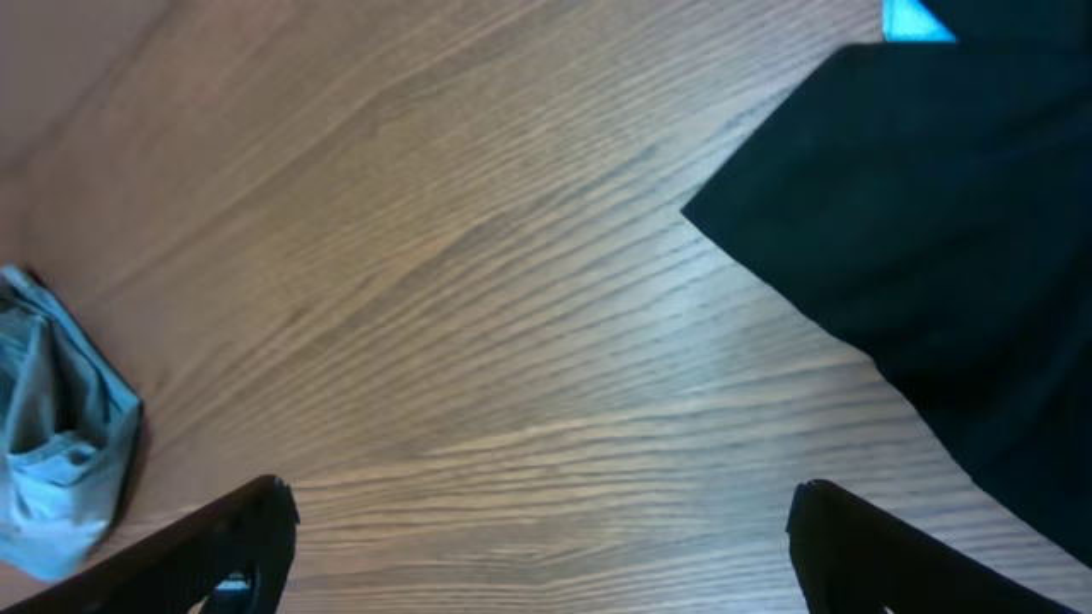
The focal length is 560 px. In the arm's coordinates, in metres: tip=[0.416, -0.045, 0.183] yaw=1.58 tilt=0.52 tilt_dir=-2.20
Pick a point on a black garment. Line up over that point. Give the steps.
Black garment: pixel (896, 202)
Spot straight below the gripper: (710, 333)
Gap right in the picture ≈ 0.072 m
Gap up in the picture ≈ 0.060 m
Picture right, in the arm's axes = (cos(yaw), sin(yaw)) = (cos(1.58), sin(1.58)) = (-0.009, 1.000)
Picture up, in the arm's axes = (-sin(yaw), cos(yaw)) = (-1.000, -0.009)
Move = gap right × picture right + gap up × picture up = 0.072 × (-0.009, 1.000) + 0.060 × (-1.000, -0.009) = (-0.061, 0.071) m
Target = tip + move = (0.416, -0.045) + (-0.061, 0.071) = (0.355, 0.026) m
Length of the move = √((-0.061)² + 0.071²) = 0.094 m
Already lined up (within 0.02 m)? 0.094 ≥ 0.02, so no
